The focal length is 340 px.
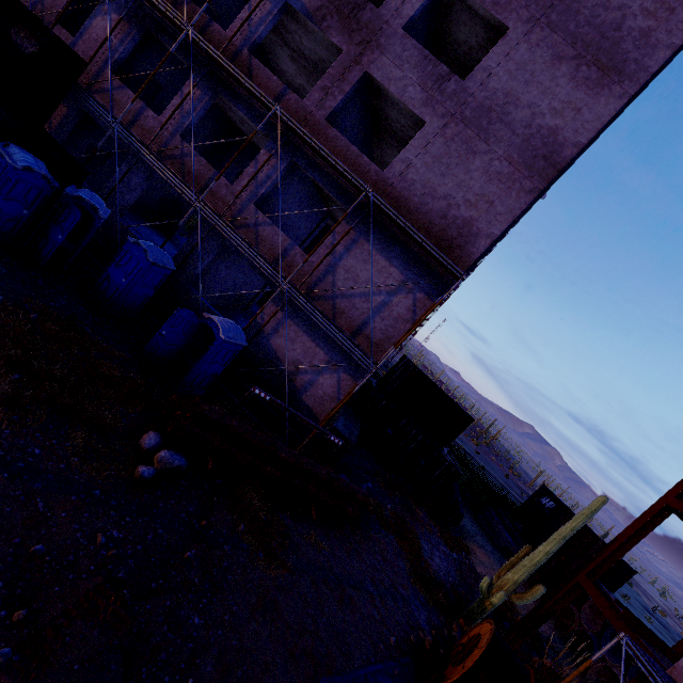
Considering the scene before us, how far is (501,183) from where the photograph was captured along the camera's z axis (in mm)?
11750

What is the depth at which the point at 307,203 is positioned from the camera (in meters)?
17.3

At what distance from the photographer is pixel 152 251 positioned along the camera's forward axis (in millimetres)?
10484

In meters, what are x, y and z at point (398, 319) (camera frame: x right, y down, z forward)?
(2.06, -0.79, 12.33)

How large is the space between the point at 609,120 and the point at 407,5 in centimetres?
797

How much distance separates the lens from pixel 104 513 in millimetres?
5738

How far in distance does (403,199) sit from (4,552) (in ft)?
42.1

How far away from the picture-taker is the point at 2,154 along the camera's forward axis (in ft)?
29.3

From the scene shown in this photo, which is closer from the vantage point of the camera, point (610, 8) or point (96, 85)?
point (610, 8)

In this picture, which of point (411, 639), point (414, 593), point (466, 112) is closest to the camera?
point (411, 639)

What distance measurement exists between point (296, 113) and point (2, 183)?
9.04 meters

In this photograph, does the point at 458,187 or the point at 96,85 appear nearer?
the point at 458,187

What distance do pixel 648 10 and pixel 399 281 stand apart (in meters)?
11.6

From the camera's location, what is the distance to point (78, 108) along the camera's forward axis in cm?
1356

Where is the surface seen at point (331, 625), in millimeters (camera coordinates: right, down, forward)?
(-220, 6162, 7398)

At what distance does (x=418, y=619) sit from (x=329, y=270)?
11.3 m

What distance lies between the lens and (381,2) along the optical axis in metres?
15.6

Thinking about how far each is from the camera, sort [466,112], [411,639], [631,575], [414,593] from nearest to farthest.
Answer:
[411,639] < [414,593] < [466,112] < [631,575]

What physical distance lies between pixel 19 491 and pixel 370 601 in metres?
8.22

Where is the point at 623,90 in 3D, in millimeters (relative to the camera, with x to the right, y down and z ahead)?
(9254, -8239, 11195)

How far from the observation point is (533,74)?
11.5 metres

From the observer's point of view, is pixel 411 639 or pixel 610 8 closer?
pixel 411 639

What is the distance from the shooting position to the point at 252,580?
270 inches
